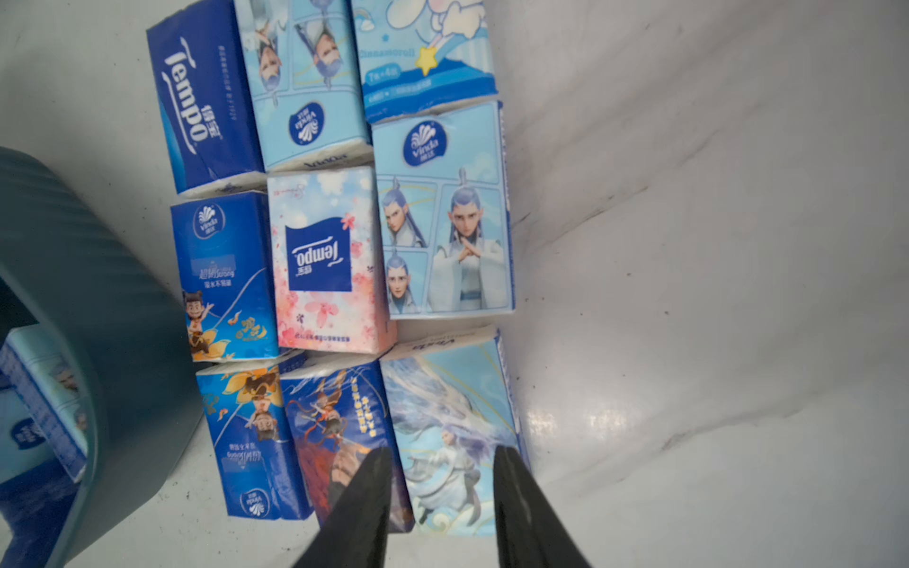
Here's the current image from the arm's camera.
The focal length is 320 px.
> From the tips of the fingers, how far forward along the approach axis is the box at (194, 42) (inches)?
4.2 inches
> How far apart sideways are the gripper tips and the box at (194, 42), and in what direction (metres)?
0.110 metres left
